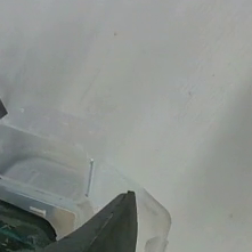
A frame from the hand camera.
Going by depth from the camera, is the spot at (248, 185) the nearer one relative to the container seen at (47, 167)? no
What distance is the spot at (89, 251) from the camera at? Use centimetres. No need to be exact. 9 cm
How much extra distance from the camera does the spot at (112, 68) have compared with the spot at (25, 132)? Use centimetres. No need to be exact. 27 cm
Please tell me the depth of the spot at (181, 21) as seen from the camera. Use centimetres. No need to be exact. 38 cm
Tell me how far into the scene the spot at (23, 31) sits, measured from the camera. Use centimetres. No need to be exact. 56 cm
What's the distance between the container seen at (47, 167) and the spot at (221, 79)? Use centimetres. No need to be exact. 20 cm
How far are the spot at (112, 68) and the spot at (25, 132) from each other? Use centimetres. No need to be exact. 27 cm
